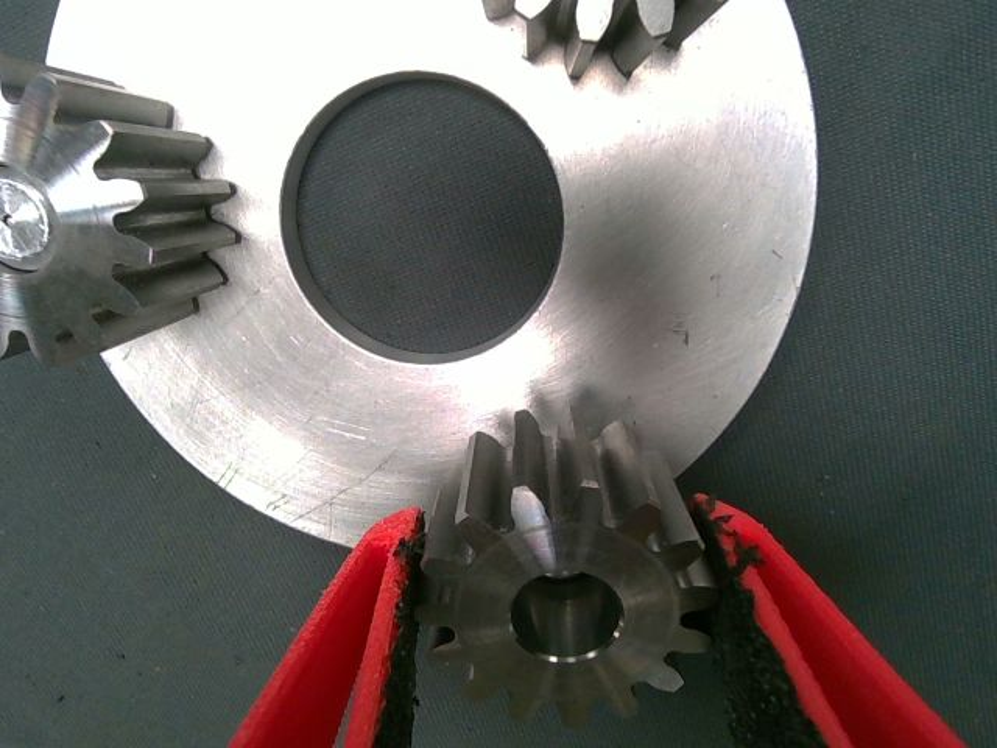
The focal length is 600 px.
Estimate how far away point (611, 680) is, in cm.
8.4
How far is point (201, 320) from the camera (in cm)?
11.2
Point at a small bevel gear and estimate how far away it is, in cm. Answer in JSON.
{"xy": [631, 30], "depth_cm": 8.1}
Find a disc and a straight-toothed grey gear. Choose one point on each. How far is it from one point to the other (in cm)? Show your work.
Disc: at (683, 164), depth: about 10.1 cm
Straight-toothed grey gear: at (109, 229), depth: about 8.2 cm
Difference in the image plane: about 8.6 cm
Depth difference = 10.1 - 8.2 = 1.9 cm
Straight-line distance = sqrt(difference in the image plane^2 + depth difference^2) = sqrt(8.6^2 + 1.9^2) = 8.8 cm
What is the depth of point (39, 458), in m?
0.129
